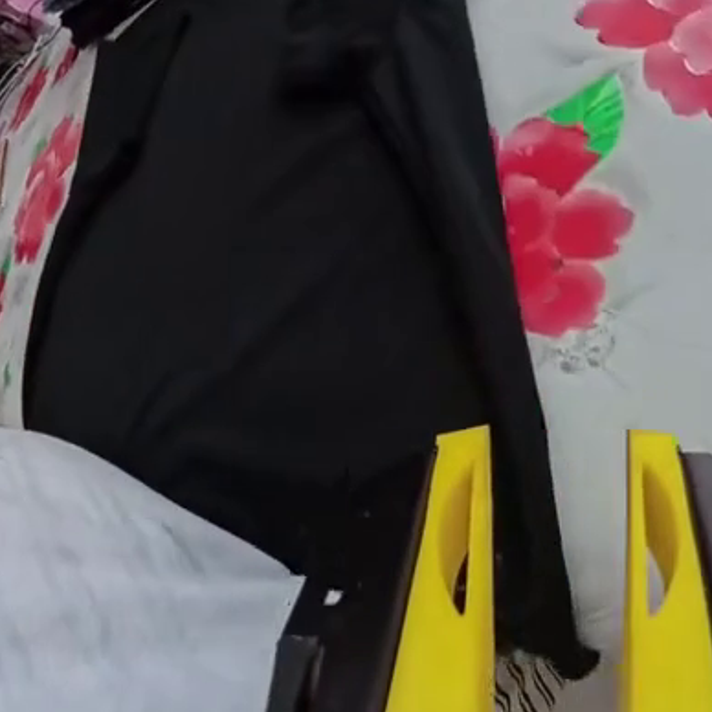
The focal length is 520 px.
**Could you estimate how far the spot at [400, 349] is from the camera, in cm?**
32.1

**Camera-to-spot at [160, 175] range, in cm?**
51.8

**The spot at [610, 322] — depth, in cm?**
24.8

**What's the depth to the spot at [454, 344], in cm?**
30.0

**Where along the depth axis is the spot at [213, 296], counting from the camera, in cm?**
42.9

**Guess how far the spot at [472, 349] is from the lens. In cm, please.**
29.1

